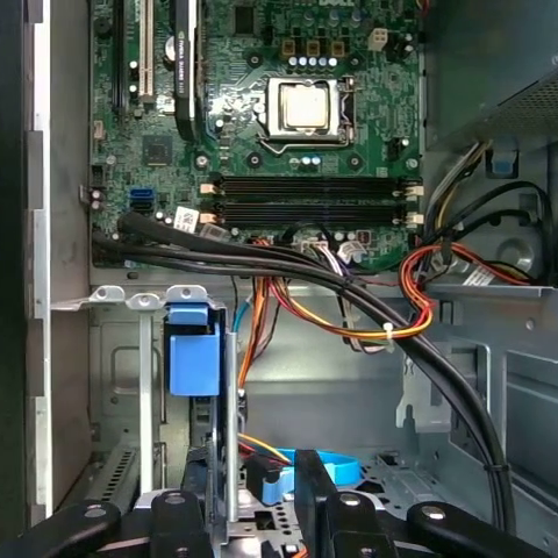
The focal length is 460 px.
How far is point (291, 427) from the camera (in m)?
0.359
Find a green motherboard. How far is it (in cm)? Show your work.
Position in the image: (305, 104)
Edge pixels: (91, 133), (417, 133)
Apparent size = 417 - 91 = 326 px
True size ~ 24.4 cm
Distance from the camera = focal length * true size / apparent size = 460 * 24.4 / 326 = 34.4 cm
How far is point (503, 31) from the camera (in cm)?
25.8
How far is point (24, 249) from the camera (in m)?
0.182
